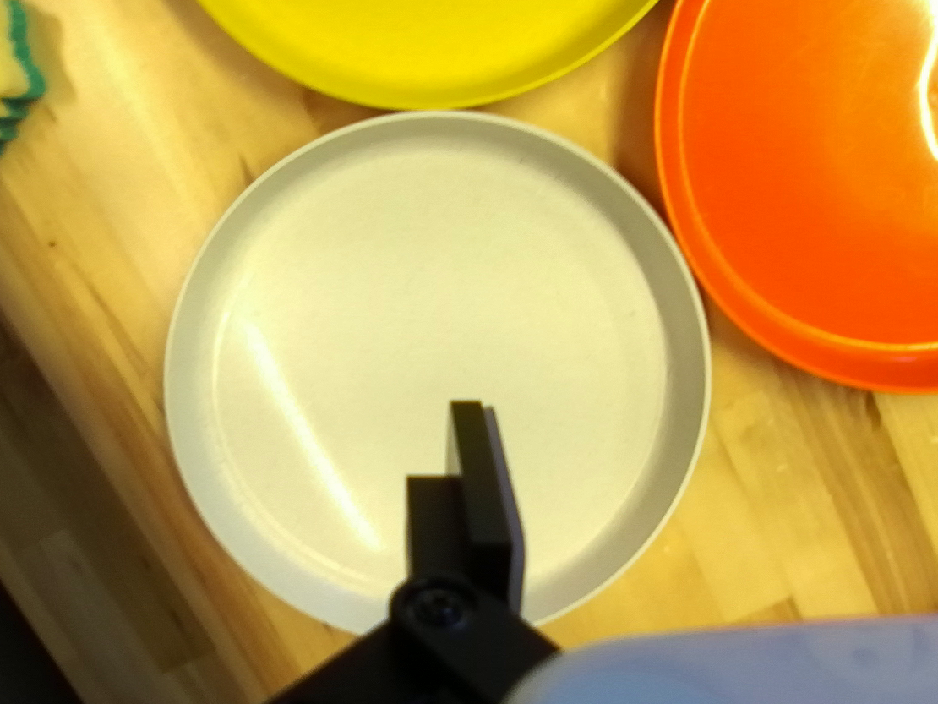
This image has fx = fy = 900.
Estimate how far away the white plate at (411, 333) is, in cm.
41.5
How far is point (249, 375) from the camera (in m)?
0.438
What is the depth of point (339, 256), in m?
0.419
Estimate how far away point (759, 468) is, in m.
0.440
